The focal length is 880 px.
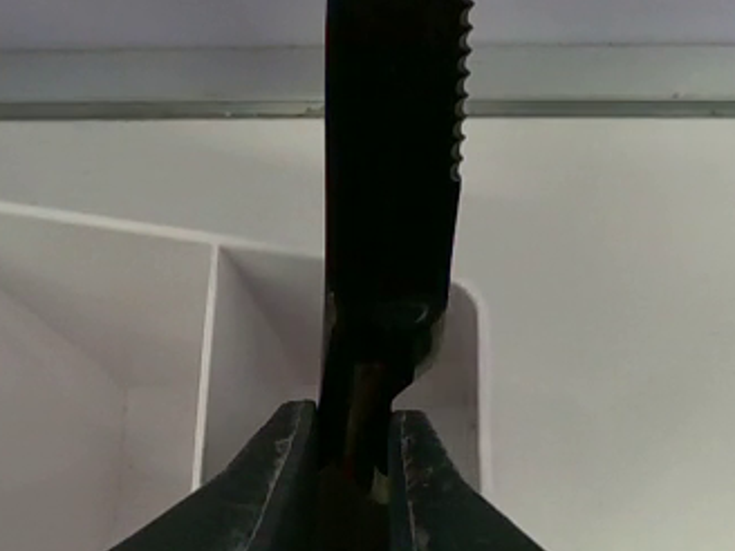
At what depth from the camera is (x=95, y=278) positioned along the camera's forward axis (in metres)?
0.165

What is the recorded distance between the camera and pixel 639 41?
0.276m

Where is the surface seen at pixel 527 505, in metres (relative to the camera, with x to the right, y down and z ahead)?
(0.041, 0.059, 0.220)

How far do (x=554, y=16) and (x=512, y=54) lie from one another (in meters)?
0.017

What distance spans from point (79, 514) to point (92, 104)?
0.147 metres

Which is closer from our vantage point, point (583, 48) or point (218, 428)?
point (218, 428)

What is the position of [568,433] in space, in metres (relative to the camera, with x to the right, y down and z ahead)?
(0.052, 0.041, 0.226)

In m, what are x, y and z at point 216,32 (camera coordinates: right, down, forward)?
(-0.049, -0.079, 0.292)

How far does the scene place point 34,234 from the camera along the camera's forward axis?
15.2 cm

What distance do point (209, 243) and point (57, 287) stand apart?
0.114ft

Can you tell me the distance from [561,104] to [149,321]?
0.150 metres

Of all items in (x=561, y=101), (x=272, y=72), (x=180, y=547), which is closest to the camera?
(x=180, y=547)

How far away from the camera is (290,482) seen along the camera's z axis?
0.350ft

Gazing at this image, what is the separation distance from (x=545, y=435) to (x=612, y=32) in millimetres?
131

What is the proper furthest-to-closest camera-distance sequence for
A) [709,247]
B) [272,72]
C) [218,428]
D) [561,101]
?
1. [272,72]
2. [561,101]
3. [709,247]
4. [218,428]

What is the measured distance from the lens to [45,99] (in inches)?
11.68

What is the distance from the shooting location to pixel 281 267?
16.2 cm

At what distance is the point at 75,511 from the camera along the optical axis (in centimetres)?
19.9

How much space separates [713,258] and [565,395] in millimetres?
57

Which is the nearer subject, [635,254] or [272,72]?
[635,254]

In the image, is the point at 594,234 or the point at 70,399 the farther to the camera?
the point at 594,234

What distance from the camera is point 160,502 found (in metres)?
0.224

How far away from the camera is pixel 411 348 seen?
0.135 metres
